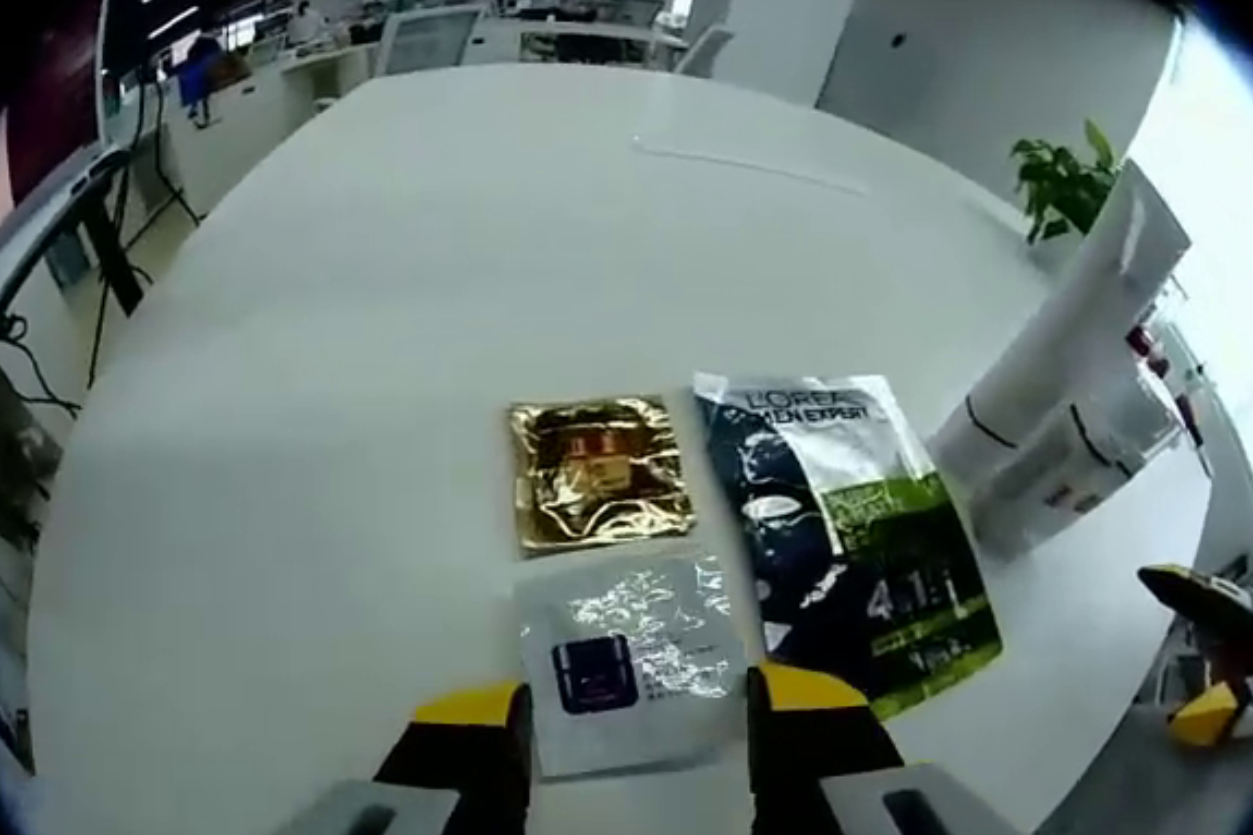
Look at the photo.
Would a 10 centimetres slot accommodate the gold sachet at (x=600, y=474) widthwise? Yep.
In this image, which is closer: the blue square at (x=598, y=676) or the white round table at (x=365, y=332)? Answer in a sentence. The nearer to the camera, of the blue square at (x=598, y=676) and the white round table at (x=365, y=332), is the blue square.
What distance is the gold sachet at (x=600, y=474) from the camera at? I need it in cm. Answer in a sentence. The depth of the gold sachet at (x=600, y=474) is 17.2 centimetres.
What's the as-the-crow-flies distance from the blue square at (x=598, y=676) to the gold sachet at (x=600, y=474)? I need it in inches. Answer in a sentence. The distance from the blue square at (x=598, y=676) to the gold sachet at (x=600, y=474) is 2.9 inches.
